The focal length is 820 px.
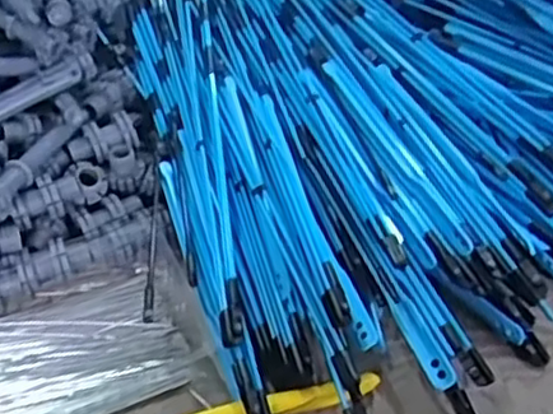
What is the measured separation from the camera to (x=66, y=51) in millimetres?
483

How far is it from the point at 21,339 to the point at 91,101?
0.483ft

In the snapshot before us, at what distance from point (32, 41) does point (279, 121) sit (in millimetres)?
152

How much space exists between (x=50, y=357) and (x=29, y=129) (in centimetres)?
13.0

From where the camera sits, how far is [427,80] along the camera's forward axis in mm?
456

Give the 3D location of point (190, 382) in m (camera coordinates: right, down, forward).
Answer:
(-0.042, 0.086, 0.401)

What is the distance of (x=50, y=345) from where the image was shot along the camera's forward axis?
1.373ft

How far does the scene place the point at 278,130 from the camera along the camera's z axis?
1.478ft

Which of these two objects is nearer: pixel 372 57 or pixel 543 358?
pixel 543 358

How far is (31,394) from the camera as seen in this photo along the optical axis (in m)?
0.401

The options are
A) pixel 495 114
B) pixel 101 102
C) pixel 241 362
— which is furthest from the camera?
pixel 101 102

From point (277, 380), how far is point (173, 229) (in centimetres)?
10.1

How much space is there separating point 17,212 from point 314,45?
0.640 ft

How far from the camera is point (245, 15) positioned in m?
0.511

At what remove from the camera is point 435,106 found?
45.0 centimetres

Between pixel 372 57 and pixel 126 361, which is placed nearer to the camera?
pixel 126 361

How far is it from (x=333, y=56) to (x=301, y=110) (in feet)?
0.145

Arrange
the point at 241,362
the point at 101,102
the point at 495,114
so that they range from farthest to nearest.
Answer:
the point at 101,102 → the point at 495,114 → the point at 241,362

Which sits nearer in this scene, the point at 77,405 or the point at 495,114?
the point at 77,405

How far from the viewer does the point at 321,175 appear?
437 millimetres

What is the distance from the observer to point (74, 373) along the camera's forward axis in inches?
16.10

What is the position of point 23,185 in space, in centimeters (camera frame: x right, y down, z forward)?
(-13.2, -1.1, 43.1)

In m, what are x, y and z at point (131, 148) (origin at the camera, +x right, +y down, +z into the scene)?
(-0.081, -0.033, 0.465)
